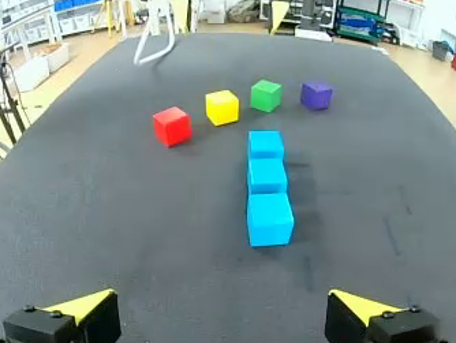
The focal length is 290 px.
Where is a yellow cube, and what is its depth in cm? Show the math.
Pixel: (221, 104)
Opposite edges: (222, 90), (222, 125)
Span in pixels = 125 − 90 = 35 px
True span ≈ 4.2 cm
Distance from the camera = focal length × true span ÷ span in pixels = 290 × 4.2 ÷ 35 = 34.8 cm
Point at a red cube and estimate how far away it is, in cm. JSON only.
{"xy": [171, 122], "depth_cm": 29.5}
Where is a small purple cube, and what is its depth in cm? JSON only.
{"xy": [316, 94], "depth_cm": 35.6}
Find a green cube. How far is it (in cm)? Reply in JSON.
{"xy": [265, 93], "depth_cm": 34.9}
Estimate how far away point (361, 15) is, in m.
3.180
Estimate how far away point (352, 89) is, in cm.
42.9
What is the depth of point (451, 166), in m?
0.300
